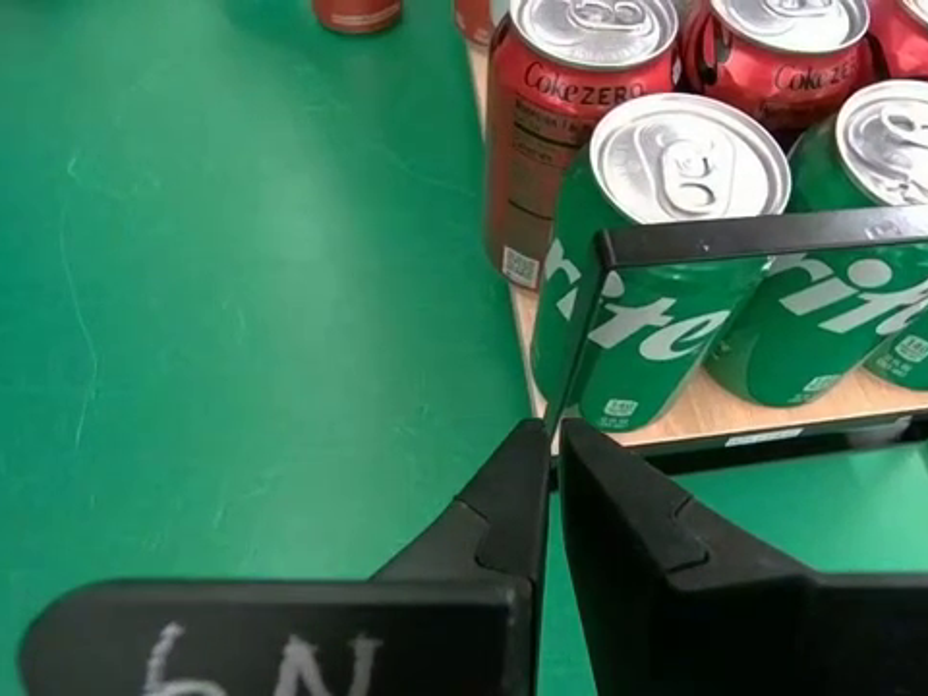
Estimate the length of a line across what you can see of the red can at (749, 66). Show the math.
Physical span: about 5.5 cm
Endpoints: (685, 66), (857, 66)
Span in the image = 857 - 685 = 172 px
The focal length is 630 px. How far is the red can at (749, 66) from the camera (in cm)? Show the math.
Distance from the camera = focal length * physical span / span in the image = 630 * 5.5 / 172 = 20.1 cm
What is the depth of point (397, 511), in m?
0.283
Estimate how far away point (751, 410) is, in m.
0.265
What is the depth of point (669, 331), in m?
0.181
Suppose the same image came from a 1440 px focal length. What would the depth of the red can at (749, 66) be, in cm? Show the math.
Distance from the camera = focal length * physical span / span in the image = 1440 * 5.5 / 172 = 46.0 cm
